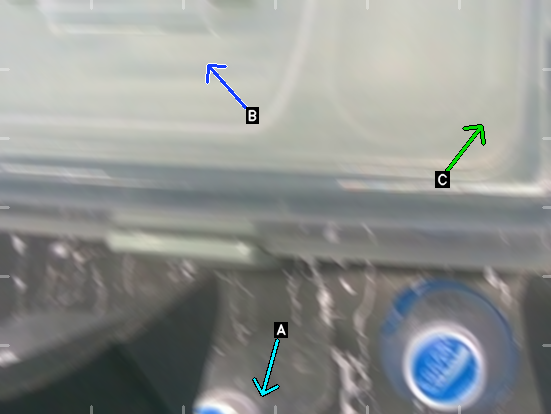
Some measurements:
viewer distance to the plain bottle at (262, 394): 0.250 metres.
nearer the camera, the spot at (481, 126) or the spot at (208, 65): The spot at (481, 126).
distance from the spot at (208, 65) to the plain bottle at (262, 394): 0.147 metres.
